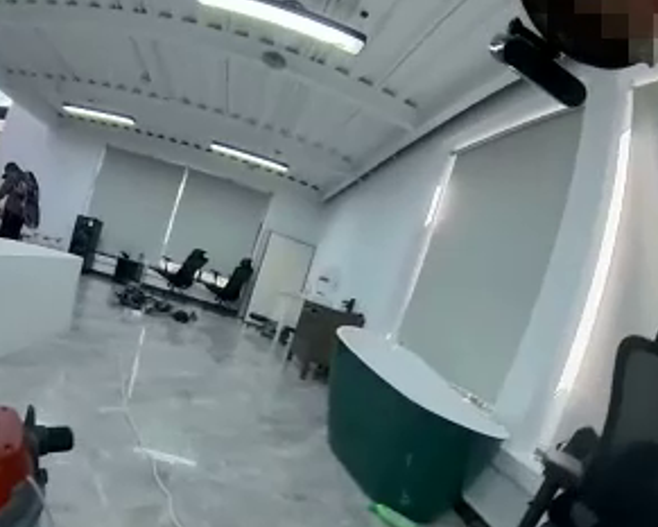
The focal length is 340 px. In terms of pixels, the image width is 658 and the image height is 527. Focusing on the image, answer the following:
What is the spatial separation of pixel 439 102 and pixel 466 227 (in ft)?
4.265

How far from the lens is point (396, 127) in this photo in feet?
13.442

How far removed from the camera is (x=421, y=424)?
120.7cm

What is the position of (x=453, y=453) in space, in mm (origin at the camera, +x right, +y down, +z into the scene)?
(513, 704, 1162)

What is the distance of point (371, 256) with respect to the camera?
4.122m

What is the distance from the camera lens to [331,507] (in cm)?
110.3

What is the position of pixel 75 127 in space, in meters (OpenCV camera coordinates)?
(-3.949, -2.526, 4.905)

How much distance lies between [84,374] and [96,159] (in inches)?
191.18

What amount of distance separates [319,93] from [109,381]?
3.599 meters

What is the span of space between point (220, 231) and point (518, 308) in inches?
182.46

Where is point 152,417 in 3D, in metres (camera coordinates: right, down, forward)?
(-0.826, 0.677, 1.335)

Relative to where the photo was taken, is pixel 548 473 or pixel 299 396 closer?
pixel 548 473

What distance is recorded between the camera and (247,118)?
4957 millimetres

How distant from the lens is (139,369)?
73.88 inches

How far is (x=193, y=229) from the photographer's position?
5.425 m

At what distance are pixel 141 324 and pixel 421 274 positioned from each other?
2761mm

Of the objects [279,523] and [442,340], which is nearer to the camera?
[279,523]

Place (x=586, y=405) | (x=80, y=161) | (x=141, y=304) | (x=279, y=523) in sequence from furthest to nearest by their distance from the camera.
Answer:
(x=80, y=161), (x=141, y=304), (x=586, y=405), (x=279, y=523)

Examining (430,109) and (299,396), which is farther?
(430,109)

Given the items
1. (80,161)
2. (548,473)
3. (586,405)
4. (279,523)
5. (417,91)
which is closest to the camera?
(548,473)

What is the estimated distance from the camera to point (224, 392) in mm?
2025

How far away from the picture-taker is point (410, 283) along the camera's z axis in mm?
3171

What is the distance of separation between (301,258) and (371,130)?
7.335 feet
